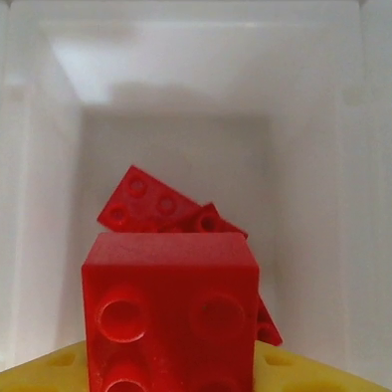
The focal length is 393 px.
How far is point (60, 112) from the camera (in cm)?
16.3
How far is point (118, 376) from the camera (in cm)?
6.9
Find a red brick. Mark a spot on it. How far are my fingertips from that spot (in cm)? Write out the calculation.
Where the fingertips would meet: at (163, 362), depth ~ 9.3 cm
Red brick: at (170, 311), depth ~ 6.7 cm
Ahead = object depth - fingertip depth = 6.7 - 9.3 = -2.6 cm
Right of the fingertips ~ 0.1 cm
Down from the fingertips ~ -1.9 cm
Straight-line distance = sqrt(ahead**2 + right**2 + down**2) = sqrt((-2.6)**2 + 0.1**2 + (-1.9)**2) = 3.2 cm
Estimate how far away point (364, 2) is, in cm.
13.2
